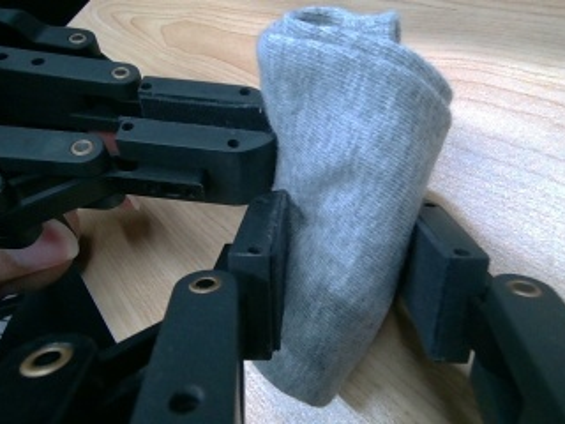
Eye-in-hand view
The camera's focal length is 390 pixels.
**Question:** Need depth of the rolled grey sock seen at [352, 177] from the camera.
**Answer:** 78 millimetres

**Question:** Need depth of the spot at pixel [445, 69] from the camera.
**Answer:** 133 millimetres

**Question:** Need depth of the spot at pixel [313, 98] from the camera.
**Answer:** 81 millimetres

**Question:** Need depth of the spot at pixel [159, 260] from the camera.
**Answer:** 163 millimetres

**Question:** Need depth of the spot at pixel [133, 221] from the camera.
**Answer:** 185 millimetres

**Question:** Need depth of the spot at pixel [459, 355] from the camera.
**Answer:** 71 millimetres

